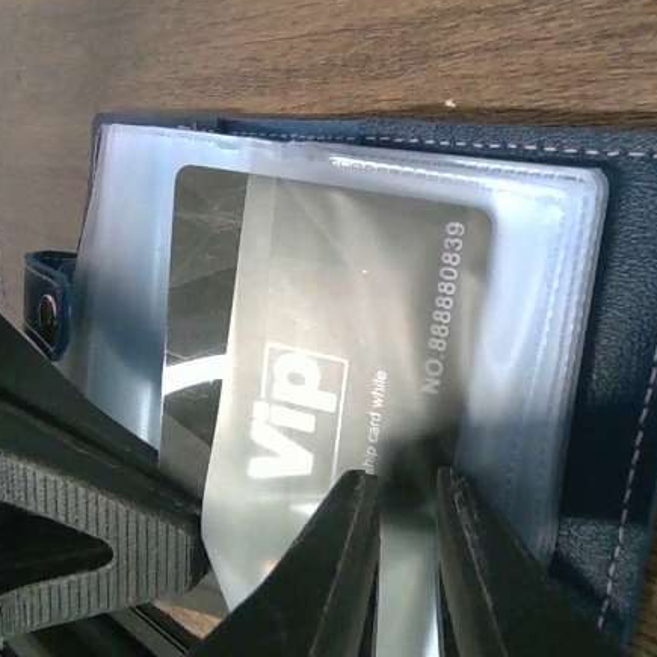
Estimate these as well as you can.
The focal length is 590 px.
The distance separating the silver credit card marked VIP at 342,340 from the fingertips is 1.2 inches.
